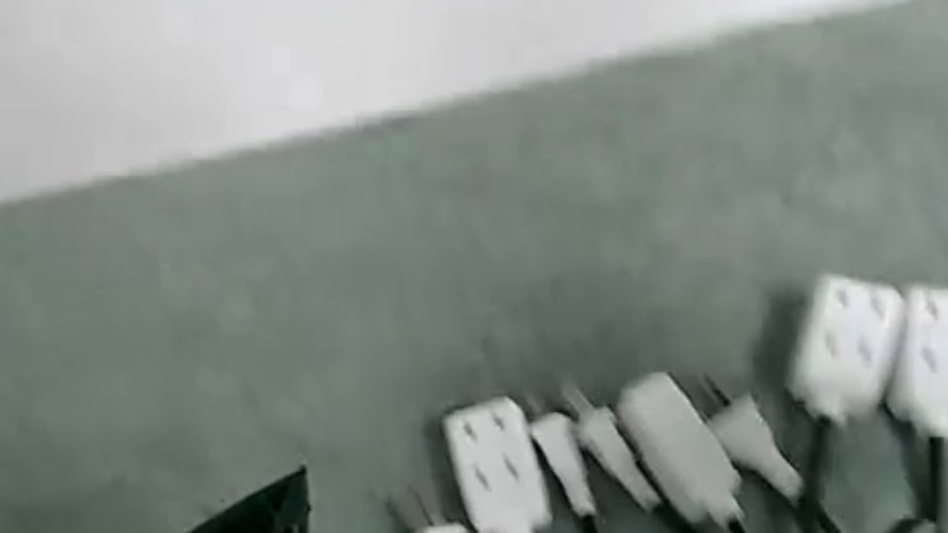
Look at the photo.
To tow the white outlet block @ [493, 458] over to the plug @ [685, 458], which way should the robot drag it, right or left?
[1] right [2] left
Answer: [1] right
If the image were flipped so that left becomes right, which side of the plug would the white outlet block @ [493, 458] be on, right or left?
[1] right [2] left
Answer: [1] right
If someone viewed this photo upside down, would the white outlet block @ [493, 458] look higher than the white rectangular connector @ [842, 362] to them?
[1] yes [2] no
Answer: [1] yes
Once the picture is rotated 180 degrees, which would have the larger top-origin y pixel value, the white rectangular connector or the white outlet block @ [493, 458]?
[1] the white outlet block [2] the white rectangular connector
Answer: [2] the white rectangular connector
